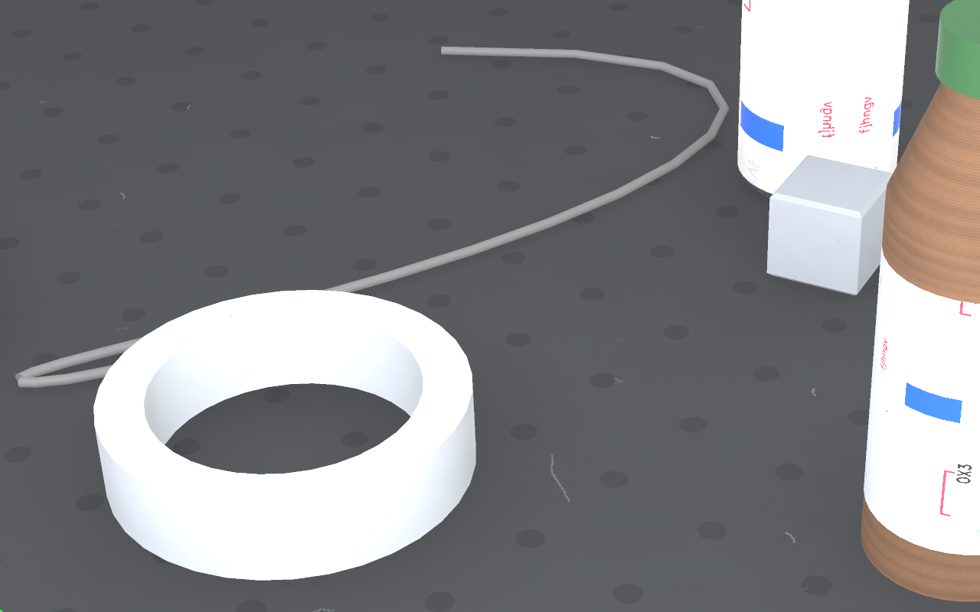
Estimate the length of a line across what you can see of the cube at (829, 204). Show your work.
Actual span ≈ 4.0 cm
Endpoints: (813, 285), (839, 161)
Apparent span = √((839 − 813)² + (285 − 161)²) = 127 px
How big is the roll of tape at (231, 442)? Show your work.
Actual span ≈ 9.9 cm
Endpoints: (100, 460), (473, 410)
Apparent span = √((473 − 100)² + (460 − 410)²) = 376 px
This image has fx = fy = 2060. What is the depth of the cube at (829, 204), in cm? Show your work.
Depth = focal length × actual span ÷ apparent span = 2060 × 4.0 ÷ 127 = 64.9 cm
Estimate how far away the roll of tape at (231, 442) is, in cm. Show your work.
Depth = focal length × actual span ÷ apparent span = 2060 × 9.9 ÷ 376 = 54.2 cm
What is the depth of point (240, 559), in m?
0.529
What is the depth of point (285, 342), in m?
0.599
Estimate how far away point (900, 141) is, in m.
0.719
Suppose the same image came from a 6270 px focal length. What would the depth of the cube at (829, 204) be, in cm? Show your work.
Depth = focal length × actual span ÷ apparent span = 6270 × 4.0 ÷ 127 = 197.5 cm
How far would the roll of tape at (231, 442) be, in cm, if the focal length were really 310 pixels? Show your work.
Depth = focal length × actual span ÷ apparent span = 310 × 9.9 ÷ 376 = 8.2 cm
